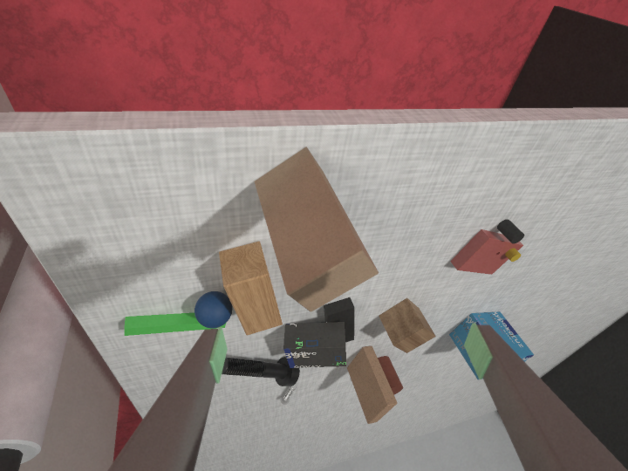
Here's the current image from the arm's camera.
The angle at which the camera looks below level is 42 deg.
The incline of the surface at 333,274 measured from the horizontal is 2 deg.
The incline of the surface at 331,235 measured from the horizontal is 90 deg.
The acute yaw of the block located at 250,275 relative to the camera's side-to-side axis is 86 deg.
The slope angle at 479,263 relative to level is 0 deg.
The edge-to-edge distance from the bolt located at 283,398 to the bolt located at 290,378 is 2.9 in.
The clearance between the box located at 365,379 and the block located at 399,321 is 2.3 in.
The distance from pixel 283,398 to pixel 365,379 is 5.9 in.
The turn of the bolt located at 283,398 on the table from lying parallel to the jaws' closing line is 67 deg.
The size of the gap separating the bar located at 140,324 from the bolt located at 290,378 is 2.6 in.
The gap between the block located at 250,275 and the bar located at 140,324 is 0.8 in.
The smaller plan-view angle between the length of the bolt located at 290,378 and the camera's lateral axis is 43 deg.
